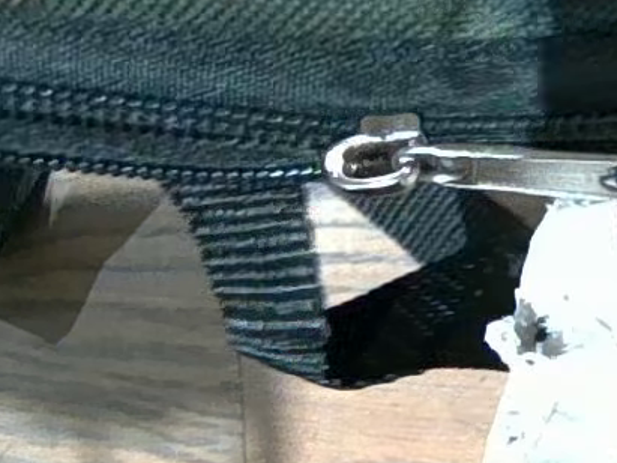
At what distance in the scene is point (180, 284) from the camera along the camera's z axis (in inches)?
11.78

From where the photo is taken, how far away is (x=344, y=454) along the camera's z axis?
296 mm

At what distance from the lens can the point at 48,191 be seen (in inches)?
12.06

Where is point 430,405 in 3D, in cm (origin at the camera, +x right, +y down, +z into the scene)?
(3.5, 5.1, 28.2)

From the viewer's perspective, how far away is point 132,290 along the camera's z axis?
305 mm

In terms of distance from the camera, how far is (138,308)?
1.004 ft

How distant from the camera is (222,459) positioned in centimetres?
31.0

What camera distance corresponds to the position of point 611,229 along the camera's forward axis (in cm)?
10.3

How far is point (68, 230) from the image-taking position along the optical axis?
1.008 ft

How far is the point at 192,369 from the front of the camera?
30.5 cm

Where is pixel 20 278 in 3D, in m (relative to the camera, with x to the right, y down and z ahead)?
(-0.082, 0.014, 0.317)
